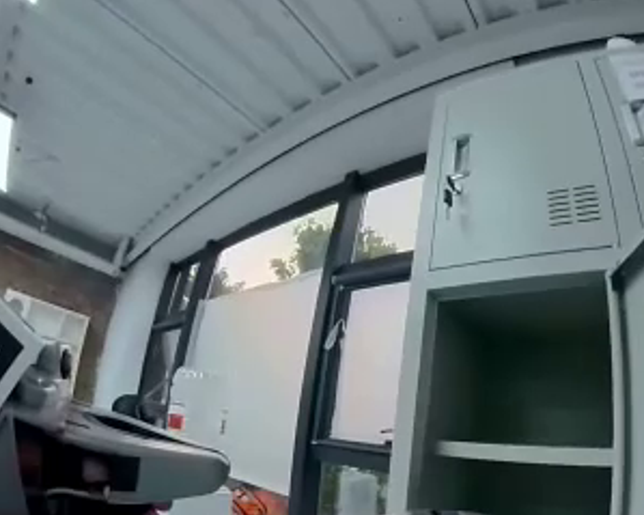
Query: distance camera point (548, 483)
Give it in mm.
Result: 454 mm.
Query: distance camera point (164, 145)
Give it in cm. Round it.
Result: 260 cm.
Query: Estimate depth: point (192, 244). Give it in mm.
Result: 3316 mm.
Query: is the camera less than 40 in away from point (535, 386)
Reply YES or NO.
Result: YES.
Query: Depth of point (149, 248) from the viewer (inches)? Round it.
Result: 142 in.
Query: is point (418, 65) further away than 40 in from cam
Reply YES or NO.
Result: YES.
